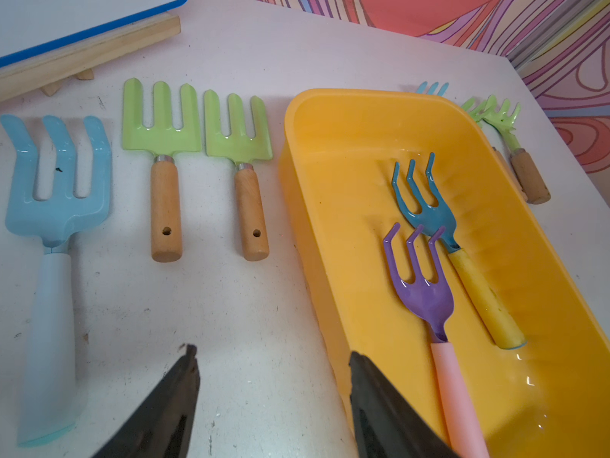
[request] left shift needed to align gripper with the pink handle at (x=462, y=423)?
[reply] No
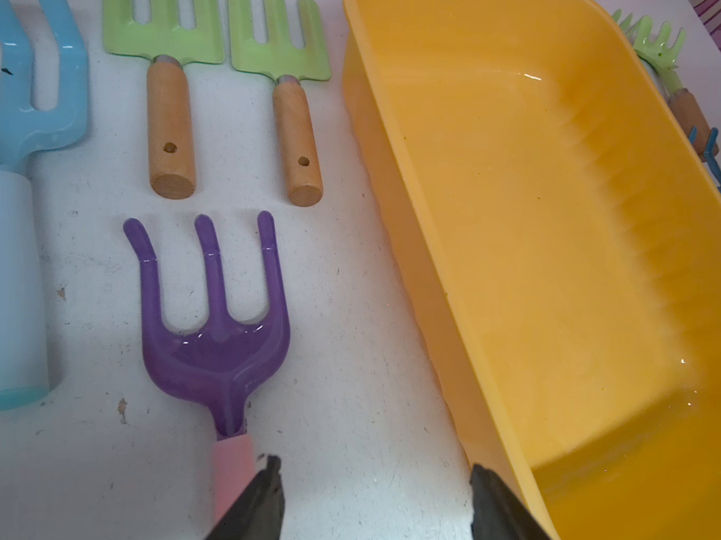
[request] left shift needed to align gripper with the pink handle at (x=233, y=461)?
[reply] Yes
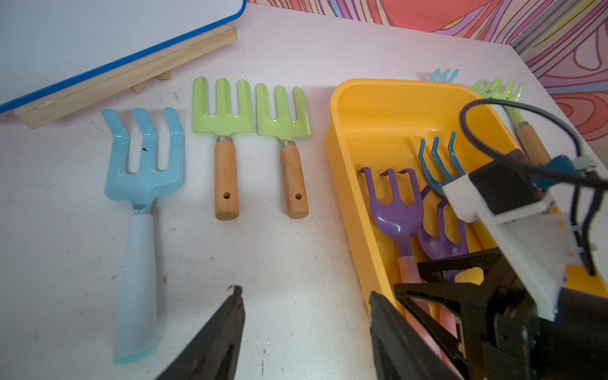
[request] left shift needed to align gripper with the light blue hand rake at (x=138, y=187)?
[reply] Yes
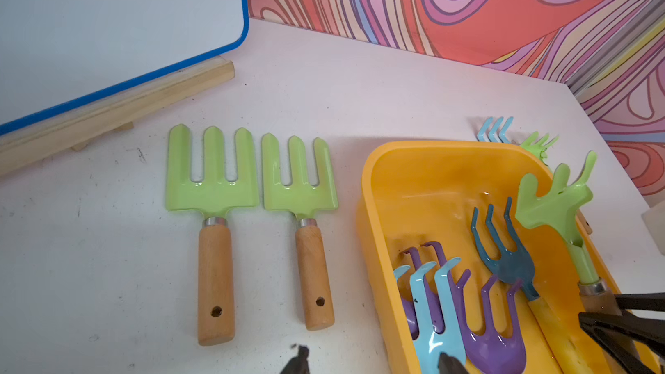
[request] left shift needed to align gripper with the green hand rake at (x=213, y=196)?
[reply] Yes
